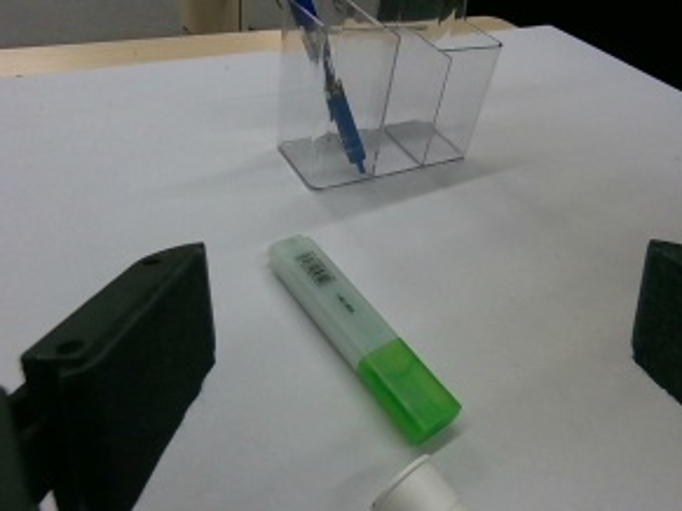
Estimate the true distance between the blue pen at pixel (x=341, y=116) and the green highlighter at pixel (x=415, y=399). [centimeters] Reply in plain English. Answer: The 3D distance between the blue pen at pixel (x=341, y=116) and the green highlighter at pixel (x=415, y=399) comes to 16.2 cm.
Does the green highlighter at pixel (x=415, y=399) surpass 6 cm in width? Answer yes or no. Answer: no
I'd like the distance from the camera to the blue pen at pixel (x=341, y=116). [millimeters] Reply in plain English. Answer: The camera sees the blue pen at pixel (x=341, y=116) at a depth of 288 mm.
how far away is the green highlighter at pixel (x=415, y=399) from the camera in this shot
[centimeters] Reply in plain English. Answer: From the viewpoint of this photo, the green highlighter at pixel (x=415, y=399) is 20.1 cm away.
